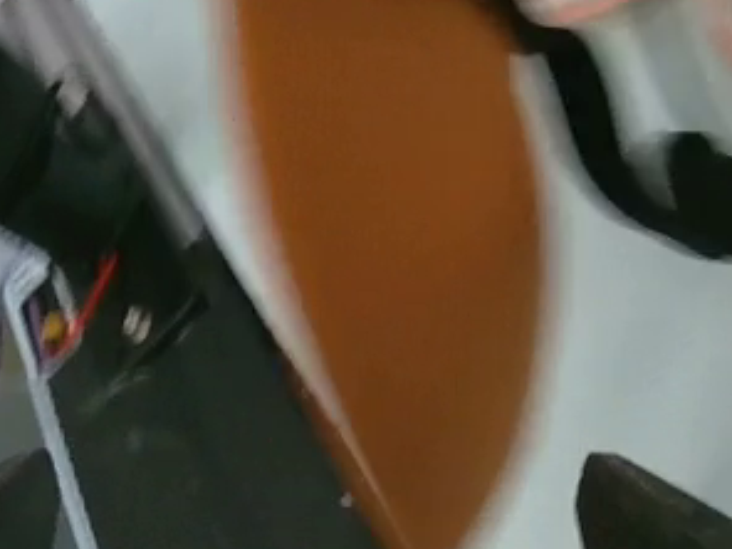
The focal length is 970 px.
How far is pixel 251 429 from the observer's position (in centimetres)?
40.3

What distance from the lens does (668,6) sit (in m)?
0.374

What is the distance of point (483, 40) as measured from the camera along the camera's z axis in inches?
8.32

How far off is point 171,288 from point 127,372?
0.046m

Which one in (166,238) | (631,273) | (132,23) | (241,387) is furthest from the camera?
(132,23)

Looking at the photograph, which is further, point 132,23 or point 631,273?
point 132,23

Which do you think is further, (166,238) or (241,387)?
(166,238)

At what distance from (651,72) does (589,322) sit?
9.9 centimetres

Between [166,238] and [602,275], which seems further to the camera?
[166,238]

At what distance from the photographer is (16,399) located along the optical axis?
0.503 m

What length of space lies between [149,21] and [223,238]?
0.195 m

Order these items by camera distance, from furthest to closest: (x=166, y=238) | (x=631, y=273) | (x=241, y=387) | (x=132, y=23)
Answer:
(x=132, y=23)
(x=166, y=238)
(x=241, y=387)
(x=631, y=273)

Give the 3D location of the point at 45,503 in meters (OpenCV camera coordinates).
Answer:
(-0.048, 0.034, 0.140)

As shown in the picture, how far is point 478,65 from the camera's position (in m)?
0.209

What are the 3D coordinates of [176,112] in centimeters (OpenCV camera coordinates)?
(-10.6, -9.0, 53.9)

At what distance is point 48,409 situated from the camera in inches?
18.95

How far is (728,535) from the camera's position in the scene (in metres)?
0.106

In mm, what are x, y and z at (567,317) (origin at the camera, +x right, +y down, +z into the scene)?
(70, 15, 346)

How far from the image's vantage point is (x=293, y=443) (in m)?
0.387

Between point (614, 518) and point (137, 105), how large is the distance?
48.1 cm

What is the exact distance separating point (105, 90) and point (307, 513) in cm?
32.4

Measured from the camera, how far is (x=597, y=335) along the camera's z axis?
0.337 metres
